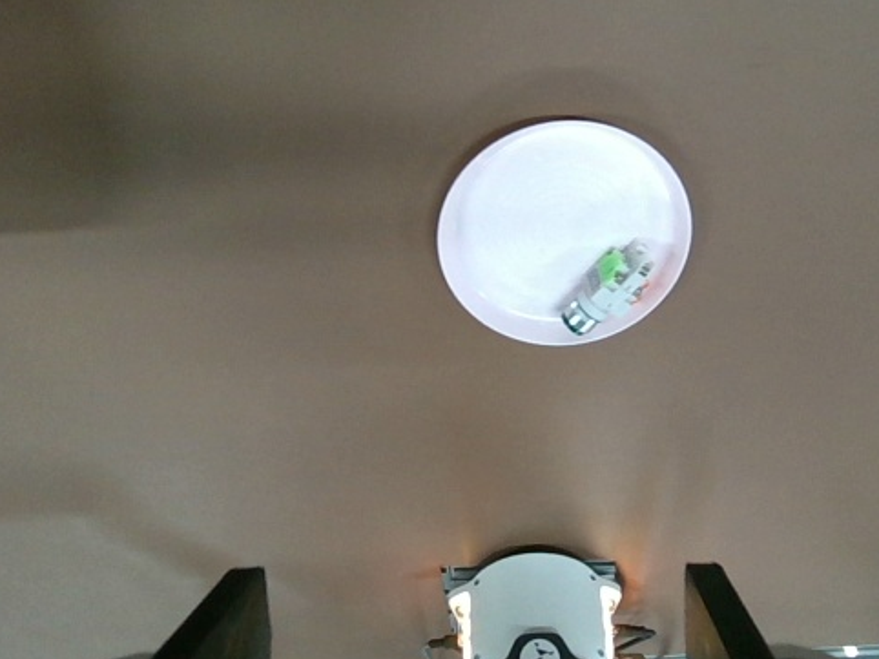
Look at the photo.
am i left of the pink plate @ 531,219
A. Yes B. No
A

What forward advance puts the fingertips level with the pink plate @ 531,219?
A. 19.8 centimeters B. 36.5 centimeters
B

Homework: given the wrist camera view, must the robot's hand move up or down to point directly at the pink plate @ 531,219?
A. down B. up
B

